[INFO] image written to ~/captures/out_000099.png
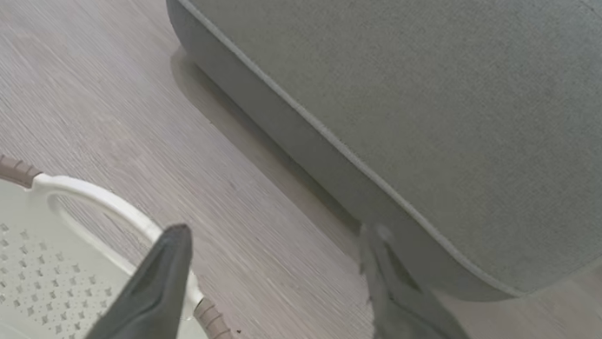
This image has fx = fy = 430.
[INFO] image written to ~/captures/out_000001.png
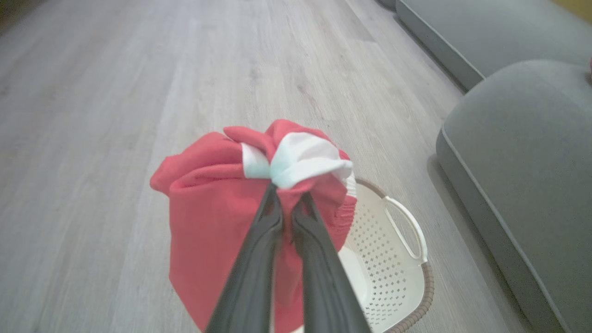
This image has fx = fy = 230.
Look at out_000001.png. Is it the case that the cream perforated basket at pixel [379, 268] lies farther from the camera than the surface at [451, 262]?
No.
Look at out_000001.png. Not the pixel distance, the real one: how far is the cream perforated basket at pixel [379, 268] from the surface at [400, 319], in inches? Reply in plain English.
Measured point to point, the cream perforated basket at pixel [379, 268] and the surface at [400, 319] are 4.9 in apart.
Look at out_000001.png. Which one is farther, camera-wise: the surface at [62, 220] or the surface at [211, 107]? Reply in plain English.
Between the surface at [62, 220] and the surface at [211, 107], the one lying at greater depth is the surface at [211, 107].
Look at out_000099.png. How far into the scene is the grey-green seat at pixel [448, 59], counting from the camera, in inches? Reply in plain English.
The distance between the lens and the grey-green seat at pixel [448, 59] is 14.8 in.
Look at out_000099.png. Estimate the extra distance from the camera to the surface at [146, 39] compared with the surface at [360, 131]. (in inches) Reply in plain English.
The surface at [146, 39] is farther from the camera than the surface at [360, 131] by 7.2 in.
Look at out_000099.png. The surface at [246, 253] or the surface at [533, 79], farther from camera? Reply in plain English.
Comparing the surface at [246, 253] with the surface at [533, 79], the object at greater depth is the surface at [246, 253].
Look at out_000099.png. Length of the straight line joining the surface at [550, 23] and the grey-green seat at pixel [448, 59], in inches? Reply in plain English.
The actual distance between the surface at [550, 23] and the grey-green seat at pixel [448, 59] is close to 3.2 in.
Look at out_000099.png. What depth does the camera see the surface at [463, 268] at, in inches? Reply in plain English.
The surface at [463, 268] sits 17.3 in from the camera.
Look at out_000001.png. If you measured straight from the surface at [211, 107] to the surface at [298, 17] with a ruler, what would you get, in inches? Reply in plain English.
The surface at [298, 17] lies at a distance from the surface at [211, 107] of about 34.0 in.
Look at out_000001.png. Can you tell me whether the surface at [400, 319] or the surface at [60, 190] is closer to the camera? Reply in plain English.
In the comparison between the surface at [400, 319] and the surface at [60, 190], the closer to the camera is the surface at [400, 319].
